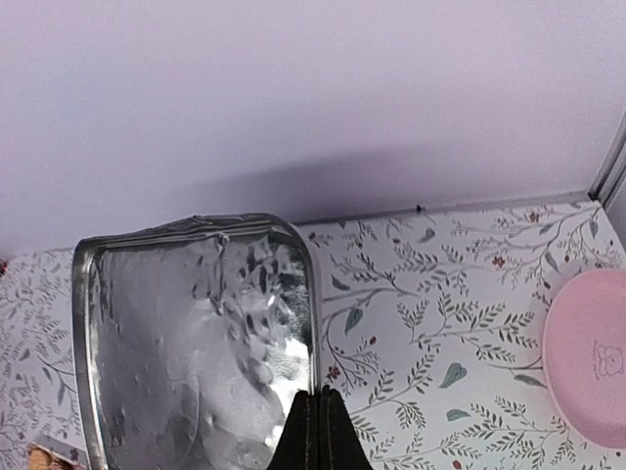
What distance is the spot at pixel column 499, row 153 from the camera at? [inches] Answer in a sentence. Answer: The depth is 13.7 inches.
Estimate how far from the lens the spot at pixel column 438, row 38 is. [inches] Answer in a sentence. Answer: The depth is 9.9 inches.
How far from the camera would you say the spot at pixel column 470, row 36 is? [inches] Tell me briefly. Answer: 9.6 inches.
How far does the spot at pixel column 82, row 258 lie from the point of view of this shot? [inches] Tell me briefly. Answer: Roughly 6.3 inches from the viewpoint.
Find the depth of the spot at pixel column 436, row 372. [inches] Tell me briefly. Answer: Approximately 11.2 inches.
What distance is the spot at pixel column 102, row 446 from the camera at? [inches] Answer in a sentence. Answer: The spot at pixel column 102, row 446 sits about 5.6 inches away.
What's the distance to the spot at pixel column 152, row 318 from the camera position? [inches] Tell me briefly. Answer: Depth: 5.5 inches.
